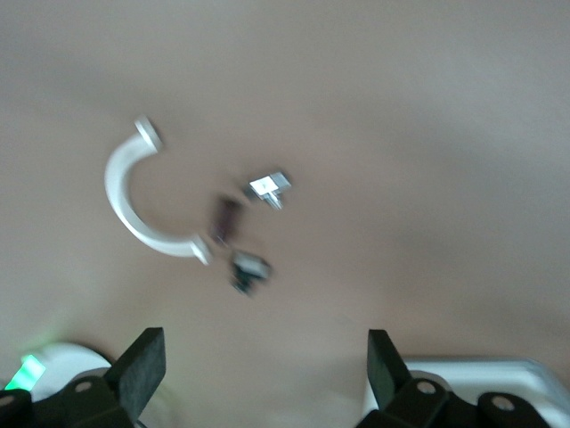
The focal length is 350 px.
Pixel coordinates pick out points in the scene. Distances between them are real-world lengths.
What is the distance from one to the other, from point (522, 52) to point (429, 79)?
0.331ft

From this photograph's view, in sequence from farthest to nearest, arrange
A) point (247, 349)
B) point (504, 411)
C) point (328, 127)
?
point (247, 349), point (328, 127), point (504, 411)

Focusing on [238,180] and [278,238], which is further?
[278,238]

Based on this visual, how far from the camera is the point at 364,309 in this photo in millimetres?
554

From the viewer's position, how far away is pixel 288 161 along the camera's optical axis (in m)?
0.447

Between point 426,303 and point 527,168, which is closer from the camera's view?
point 527,168

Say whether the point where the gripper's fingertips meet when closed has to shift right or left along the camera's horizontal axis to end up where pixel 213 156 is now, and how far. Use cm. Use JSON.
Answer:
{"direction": "left", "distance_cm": 8.6}

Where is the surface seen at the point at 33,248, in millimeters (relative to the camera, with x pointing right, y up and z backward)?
(-387, -46, -521)

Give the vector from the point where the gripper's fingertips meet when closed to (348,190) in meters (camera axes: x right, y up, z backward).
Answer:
(0.092, 0.099, -0.298)

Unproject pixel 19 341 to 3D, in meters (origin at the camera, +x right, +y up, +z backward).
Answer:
(-0.480, -0.222, -0.612)

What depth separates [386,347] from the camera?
0.431 ft

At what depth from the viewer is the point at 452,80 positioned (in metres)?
0.396

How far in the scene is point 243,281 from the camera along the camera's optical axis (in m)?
0.524

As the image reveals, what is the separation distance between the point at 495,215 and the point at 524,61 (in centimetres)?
19.3

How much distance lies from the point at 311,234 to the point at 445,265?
207 millimetres

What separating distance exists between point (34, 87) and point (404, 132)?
0.455m

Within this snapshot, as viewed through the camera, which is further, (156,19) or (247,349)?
(247,349)

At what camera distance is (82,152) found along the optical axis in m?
0.449

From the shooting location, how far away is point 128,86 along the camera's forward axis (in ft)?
1.347

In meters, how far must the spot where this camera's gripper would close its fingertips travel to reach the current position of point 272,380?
0.529

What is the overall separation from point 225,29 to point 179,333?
0.474m

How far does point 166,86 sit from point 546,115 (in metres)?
0.456

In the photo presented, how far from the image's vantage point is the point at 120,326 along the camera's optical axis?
588 mm

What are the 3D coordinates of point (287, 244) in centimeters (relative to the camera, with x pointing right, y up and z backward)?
(-0.1, -3.9, -50.3)

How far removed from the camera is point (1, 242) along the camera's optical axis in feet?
1.698

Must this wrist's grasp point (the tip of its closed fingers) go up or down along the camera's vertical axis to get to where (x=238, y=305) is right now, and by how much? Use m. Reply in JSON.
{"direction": "down", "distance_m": 0.079}

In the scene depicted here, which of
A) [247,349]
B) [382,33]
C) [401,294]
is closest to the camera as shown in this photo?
[382,33]
